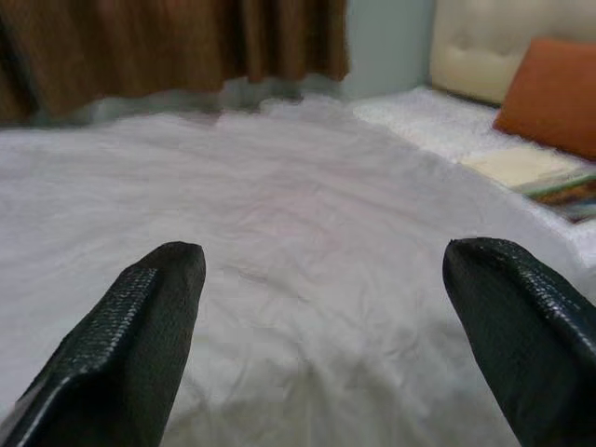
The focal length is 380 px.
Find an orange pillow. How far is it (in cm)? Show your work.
Position in the image: (549, 106)
Opposite edges: (544, 143), (576, 42)
Apparent size = √((576 - 544)² + (143 - 42)²) = 106 px
Real size ≈ 22.6 cm
Depth = focal length × real size / apparent size = 380 × 22.6 / 106 = 81.0 cm
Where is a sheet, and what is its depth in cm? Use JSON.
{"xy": [330, 342], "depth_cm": 39.2}
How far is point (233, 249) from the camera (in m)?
0.563
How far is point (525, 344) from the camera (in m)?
0.070
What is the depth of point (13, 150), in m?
0.902
